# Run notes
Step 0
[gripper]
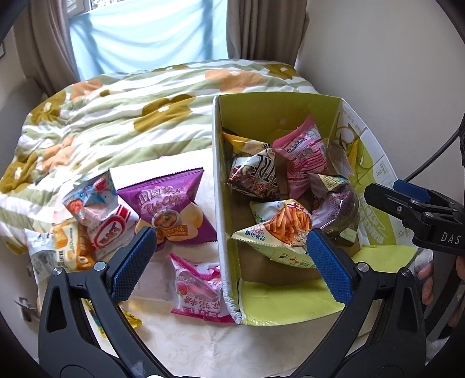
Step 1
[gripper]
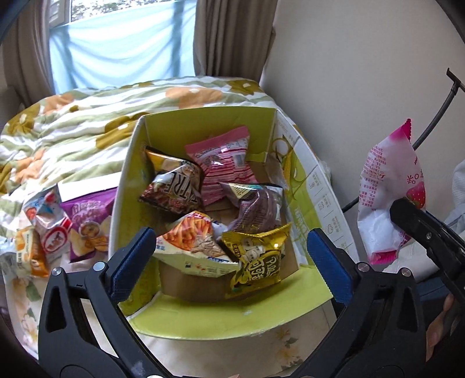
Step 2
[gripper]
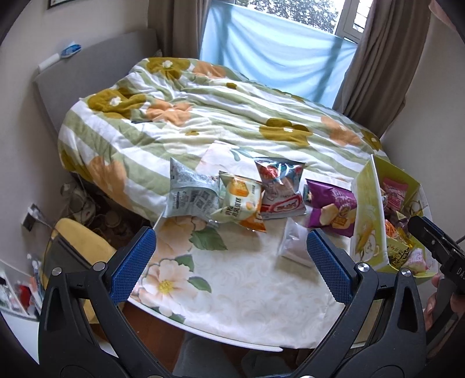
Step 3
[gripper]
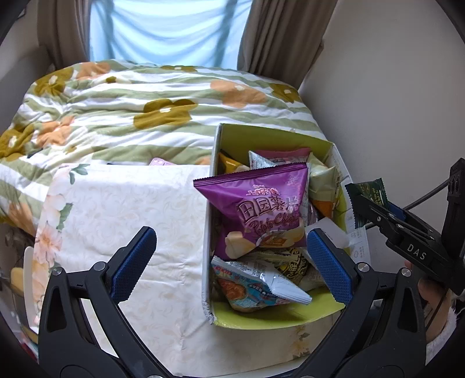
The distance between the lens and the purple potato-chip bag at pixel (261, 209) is 7.3 inches.
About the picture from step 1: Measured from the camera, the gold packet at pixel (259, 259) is 7.6 inches away.
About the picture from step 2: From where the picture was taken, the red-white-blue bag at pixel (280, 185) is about 13.1 inches away.
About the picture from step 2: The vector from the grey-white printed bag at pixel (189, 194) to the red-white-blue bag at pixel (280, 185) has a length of 6.7 inches.
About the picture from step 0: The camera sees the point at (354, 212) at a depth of 8.4 inches.
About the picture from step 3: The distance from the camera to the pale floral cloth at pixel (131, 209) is 12.2 inches.
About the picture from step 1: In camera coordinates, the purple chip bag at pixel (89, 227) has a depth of 7.2 inches.
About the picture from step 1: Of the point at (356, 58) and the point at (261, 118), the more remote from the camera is the point at (356, 58).
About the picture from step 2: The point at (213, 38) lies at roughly 45.5 inches from the camera.
